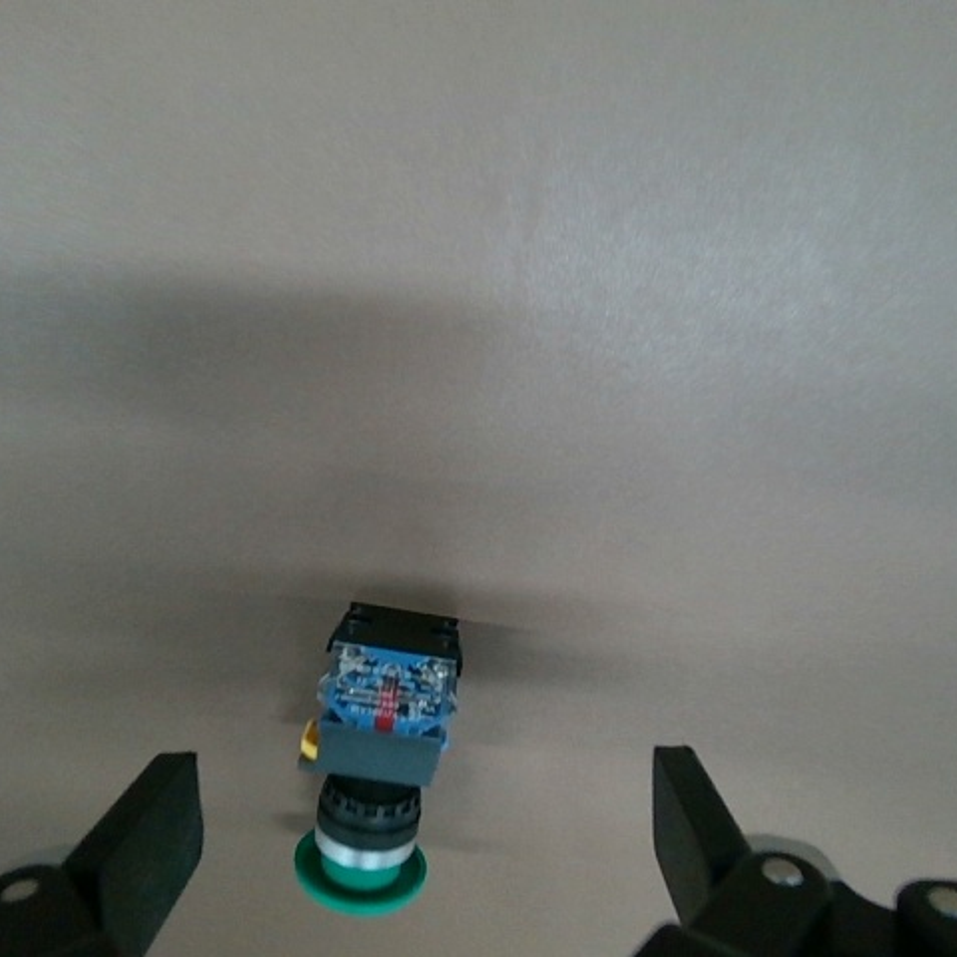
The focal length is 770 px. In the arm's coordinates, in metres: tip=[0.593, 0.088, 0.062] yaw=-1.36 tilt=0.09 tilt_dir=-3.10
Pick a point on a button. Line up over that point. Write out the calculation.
Button: at (379, 748)
Going straight down, the gripper lands at: (435, 686)
Offset right in the picture: about -0.013 m
Offset up in the picture: about -0.015 m
Picture right, in the arm's axes = (cos(yaw), sin(yaw)) = (cos(-1.36), sin(-1.36)) = (0.209, -0.978)
Picture up, in the arm's axes = (-sin(yaw), cos(yaw)) = (0.978, 0.209)
Move = offset right * picture right + offset up * picture up = -0.013 * (0.209, -0.978) + (-0.015) * (0.978, 0.209) = (-0.017, 0.010) m
Target = tip + move = (0.593, 0.088) + (-0.017, 0.010) = (0.576, 0.098) m
Distance to move = sqrt((-0.017)^2 + 0.010^2) = 0.01972 m
Lined up already (within 0.02 m)? 0.01972 < 0.02, so yes
